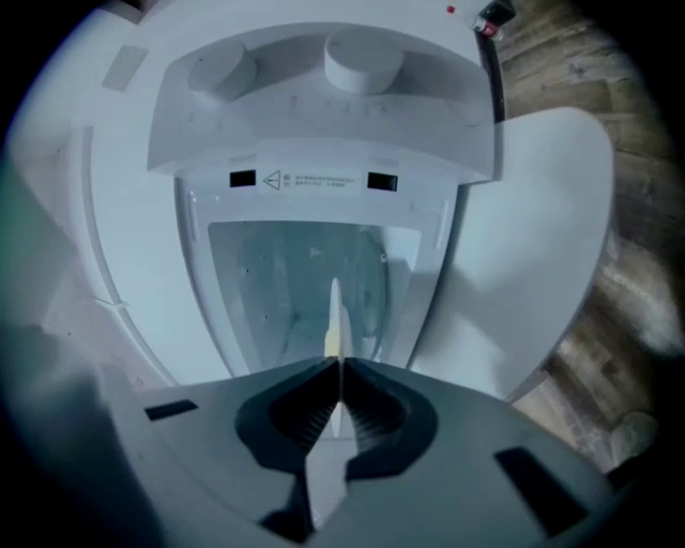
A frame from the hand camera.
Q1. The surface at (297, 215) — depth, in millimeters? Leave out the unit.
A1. 112

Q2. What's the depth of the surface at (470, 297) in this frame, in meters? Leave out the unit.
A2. 0.111

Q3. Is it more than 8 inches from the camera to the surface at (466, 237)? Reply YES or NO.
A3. NO

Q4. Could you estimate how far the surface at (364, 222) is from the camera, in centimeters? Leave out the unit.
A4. 11.7

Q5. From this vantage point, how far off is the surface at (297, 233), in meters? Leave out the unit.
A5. 0.361

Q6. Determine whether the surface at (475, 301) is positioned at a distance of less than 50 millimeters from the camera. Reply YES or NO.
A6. NO

